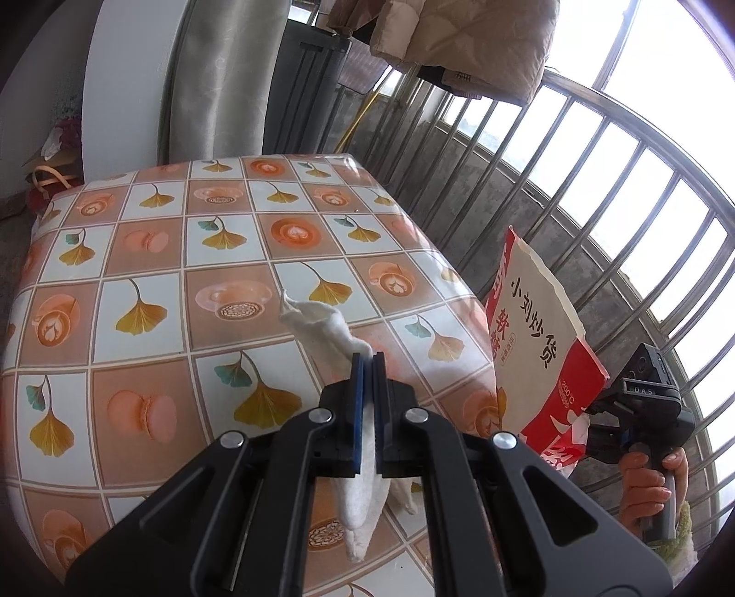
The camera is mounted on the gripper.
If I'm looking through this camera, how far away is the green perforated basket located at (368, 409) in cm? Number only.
Not in the image.

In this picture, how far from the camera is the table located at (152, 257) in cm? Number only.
23.0

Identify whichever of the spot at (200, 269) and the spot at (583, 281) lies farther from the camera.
spot at (583, 281)

